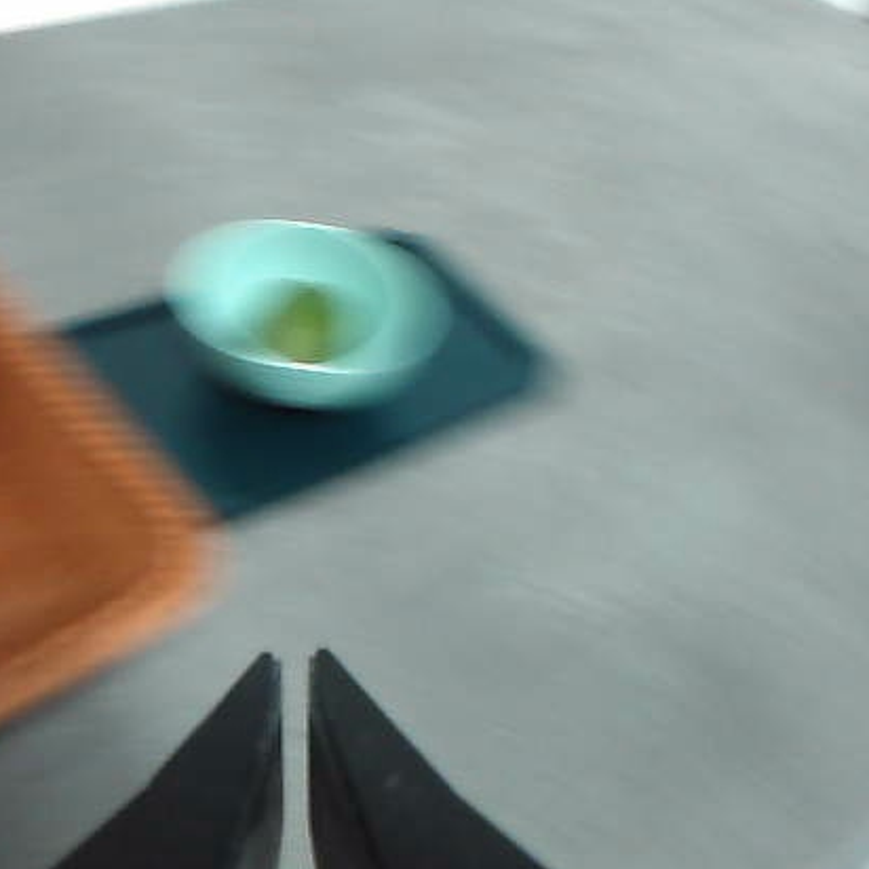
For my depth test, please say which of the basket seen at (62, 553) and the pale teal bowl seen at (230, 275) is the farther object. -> The pale teal bowl, by depth.
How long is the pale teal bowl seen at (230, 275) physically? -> It's 6.7 in long.
